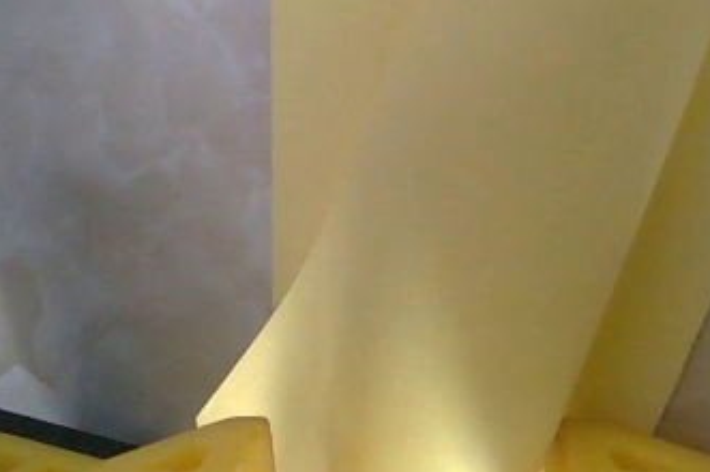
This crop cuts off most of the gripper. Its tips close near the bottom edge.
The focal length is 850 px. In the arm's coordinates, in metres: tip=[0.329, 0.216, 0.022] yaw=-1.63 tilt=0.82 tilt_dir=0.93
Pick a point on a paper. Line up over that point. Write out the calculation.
Paper: at (481, 159)
Spot straight below the gripper: (459, 439)
Error right in the picture ≈ 0.001 m
Error up in the picture ≈ 0.033 m
Picture right, in the arm's axes = (cos(yaw), sin(yaw)) = (cos(-1.63), sin(-1.63)) = (-0.059, -0.998)
Picture up, in the arm's axes = (-sin(yaw), cos(yaw)) = (0.998, -0.059)
Move = error right · picture right + error up · picture up = 0.001 · (-0.059, -0.998) + 0.033 · (0.998, -0.059) = (0.033, -0.003) m
New position = tip + move = (0.329, 0.216) + (0.033, -0.003) = (0.362, 0.213) m
Length of the move = √(0.033² + (-0.003)²) = 0.033 m
Lined up before moving (within 0.02 m)? 0.033 ≥ 0.02, so no
